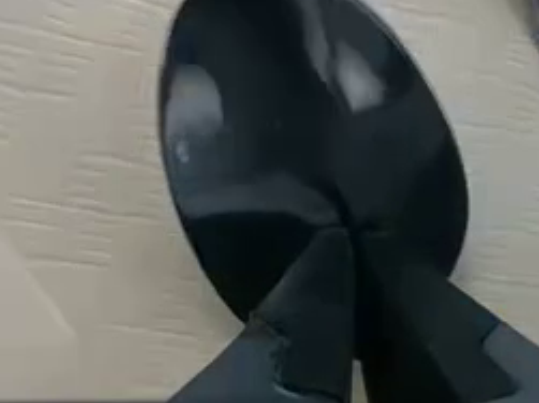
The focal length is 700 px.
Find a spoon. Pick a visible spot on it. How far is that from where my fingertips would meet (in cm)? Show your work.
Where the fingertips would meet: pixel (370, 268), depth ≈ 11.0 cm
Spoon: pixel (303, 127), depth ≈ 9.7 cm
Forward = object depth - fingertip depth = 9.7 - 11.0 = -1.3 cm
Right of the fingertips ≈ -1.0 cm
Down from the fingertips ≈ -2.2 cm
Distance = sqrt(forward^2 + right^2 + down^2) = sqrt((-1.3)^2 + (-1.0)^2 + (-2.2)^2) = 2.7 cm
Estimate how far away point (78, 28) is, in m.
0.097
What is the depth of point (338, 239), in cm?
10.0
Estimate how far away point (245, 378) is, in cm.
6.3
